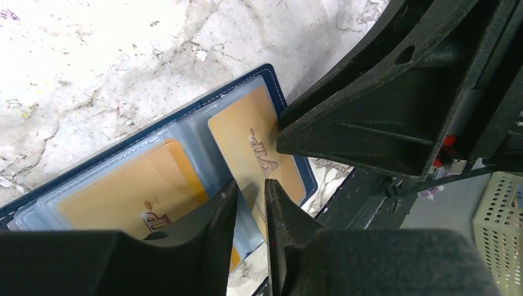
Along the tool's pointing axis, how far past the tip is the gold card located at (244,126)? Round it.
Looking down the gripper's axis, the fingertips are behind the gold card located at (244,126) by 3 centimetres.
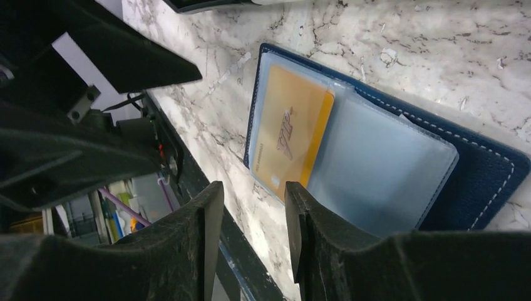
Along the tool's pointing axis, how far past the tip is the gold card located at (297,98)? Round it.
Looking down the gripper's axis, the fingertips are behind the gold card located at (297,98) by 5 centimetres.
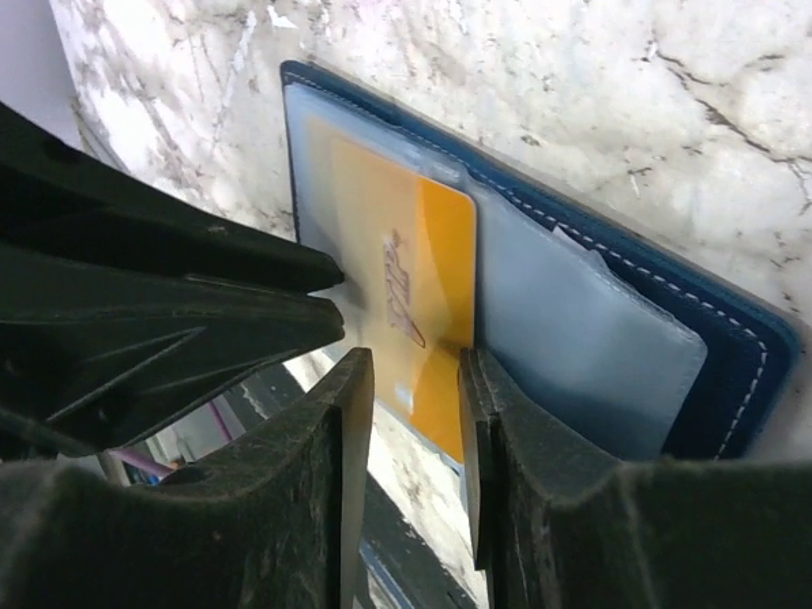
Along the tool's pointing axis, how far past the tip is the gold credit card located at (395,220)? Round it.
Looking down the gripper's axis, the fingertips are behind the gold credit card located at (395,220) by 3 centimetres.
